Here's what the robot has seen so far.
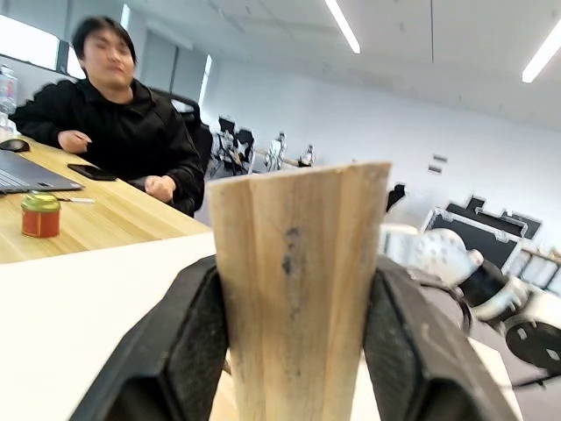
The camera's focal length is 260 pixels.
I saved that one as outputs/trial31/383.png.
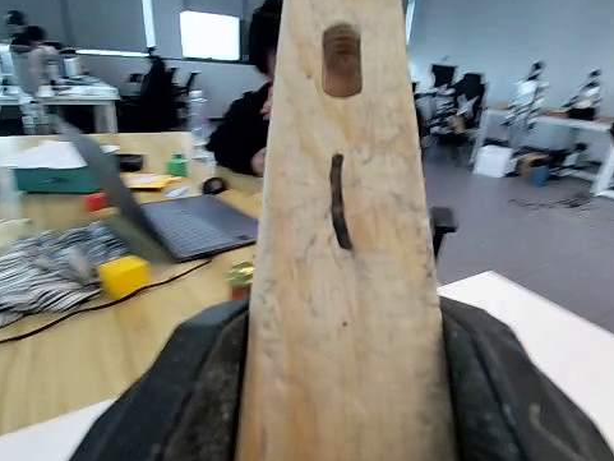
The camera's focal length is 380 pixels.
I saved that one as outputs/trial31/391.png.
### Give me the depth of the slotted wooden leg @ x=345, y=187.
I'd say 89 millimeters.

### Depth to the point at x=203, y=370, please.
63 millimeters, roughly.

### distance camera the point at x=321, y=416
That's 70 millimeters.

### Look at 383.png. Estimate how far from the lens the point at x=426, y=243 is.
About 330 millimeters.

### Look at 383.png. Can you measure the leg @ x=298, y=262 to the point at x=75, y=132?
About 1244 millimeters apart.

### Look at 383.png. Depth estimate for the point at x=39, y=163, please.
784 millimeters, roughly.

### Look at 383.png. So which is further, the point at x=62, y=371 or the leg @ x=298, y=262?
Probably the point at x=62, y=371.

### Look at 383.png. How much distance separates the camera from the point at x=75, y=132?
That's 967 millimeters.

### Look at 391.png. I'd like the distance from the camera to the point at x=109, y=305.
600 millimeters.

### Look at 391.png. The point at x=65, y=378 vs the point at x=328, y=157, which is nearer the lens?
It's the point at x=328, y=157.

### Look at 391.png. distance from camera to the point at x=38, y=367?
483 millimeters from the camera.

